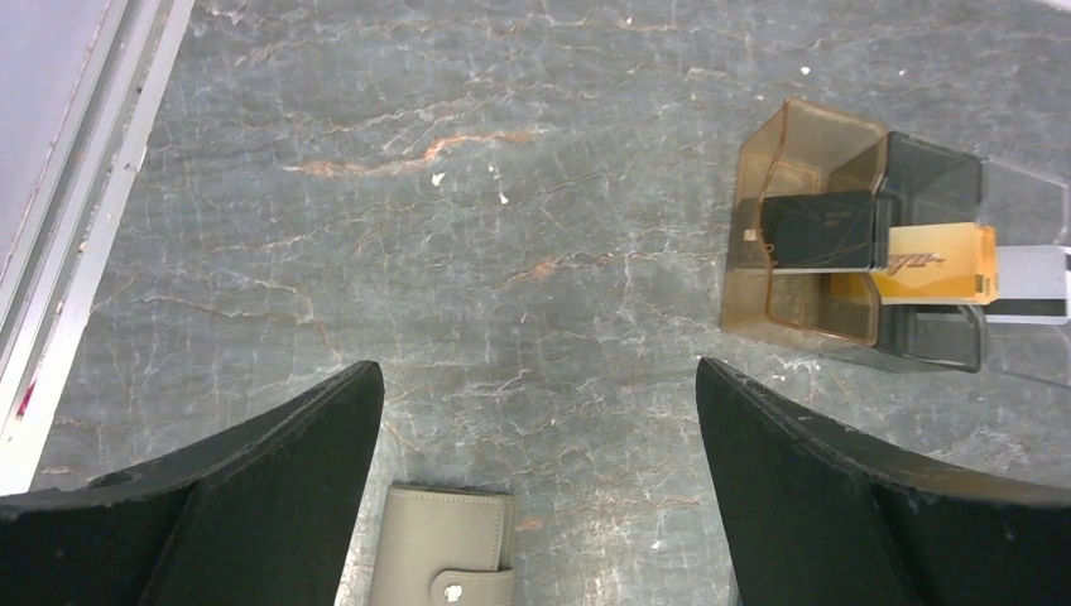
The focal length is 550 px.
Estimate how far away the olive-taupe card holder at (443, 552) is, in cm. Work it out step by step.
Actual span ≈ 8.1 cm
Edge pixels: (378, 545), (512, 549)
Span in the image = √((512 − 378)² + (549 − 545)²) = 134 px
Depth = focal length × actual span / span in the image = 550 × 8.1 / 134 = 33.2 cm
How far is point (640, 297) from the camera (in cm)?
39.2
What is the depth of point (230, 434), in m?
0.092
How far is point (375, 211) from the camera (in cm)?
36.7
